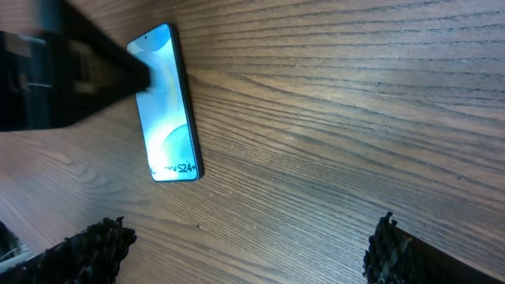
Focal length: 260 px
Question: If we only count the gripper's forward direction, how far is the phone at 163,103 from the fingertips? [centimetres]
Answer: 18.4 centimetres

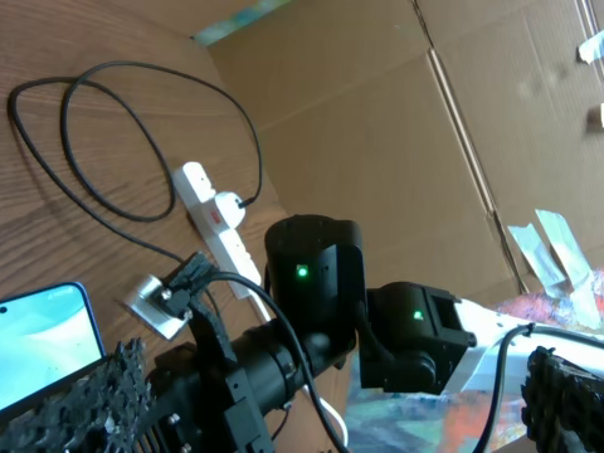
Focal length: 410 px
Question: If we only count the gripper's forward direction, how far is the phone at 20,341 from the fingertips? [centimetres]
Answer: 14.4 centimetres

